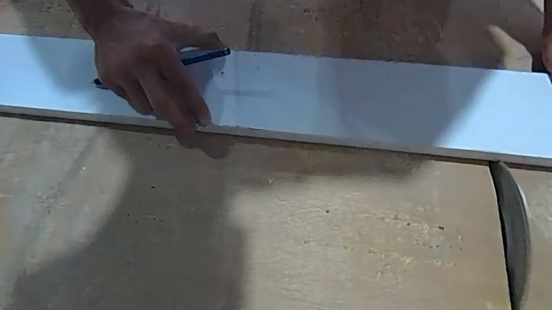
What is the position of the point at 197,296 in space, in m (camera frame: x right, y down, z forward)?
(-0.071, 0.127, 0.331)

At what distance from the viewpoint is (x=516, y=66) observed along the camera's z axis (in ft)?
1.39

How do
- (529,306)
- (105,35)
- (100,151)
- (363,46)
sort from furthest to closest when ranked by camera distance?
(363,46), (100,151), (105,35), (529,306)

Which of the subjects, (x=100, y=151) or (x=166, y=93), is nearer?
(x=166, y=93)

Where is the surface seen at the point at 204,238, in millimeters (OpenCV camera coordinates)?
(-70, 80, 354)

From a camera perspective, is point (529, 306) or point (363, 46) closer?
point (529, 306)

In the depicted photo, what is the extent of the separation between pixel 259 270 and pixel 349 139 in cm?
15.5

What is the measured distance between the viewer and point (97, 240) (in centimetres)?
35.8

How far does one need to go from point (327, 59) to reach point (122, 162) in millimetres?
253

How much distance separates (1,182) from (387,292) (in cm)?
40.7

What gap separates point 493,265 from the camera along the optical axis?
0.34m

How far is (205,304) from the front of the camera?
1.078 ft

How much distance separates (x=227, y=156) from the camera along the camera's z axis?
1.241ft

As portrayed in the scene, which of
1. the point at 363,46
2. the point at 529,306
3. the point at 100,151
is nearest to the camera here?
the point at 529,306

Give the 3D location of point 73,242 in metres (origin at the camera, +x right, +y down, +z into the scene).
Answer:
(-0.200, 0.086, 0.356)

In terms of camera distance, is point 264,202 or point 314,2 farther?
point 314,2

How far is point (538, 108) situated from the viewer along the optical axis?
1.246ft

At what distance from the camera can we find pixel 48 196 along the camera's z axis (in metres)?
0.38

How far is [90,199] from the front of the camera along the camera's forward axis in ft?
1.23

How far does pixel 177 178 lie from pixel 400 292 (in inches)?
9.48

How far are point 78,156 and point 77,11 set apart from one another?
6.09 inches

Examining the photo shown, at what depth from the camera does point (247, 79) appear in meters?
0.40

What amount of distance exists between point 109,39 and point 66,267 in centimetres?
22.7
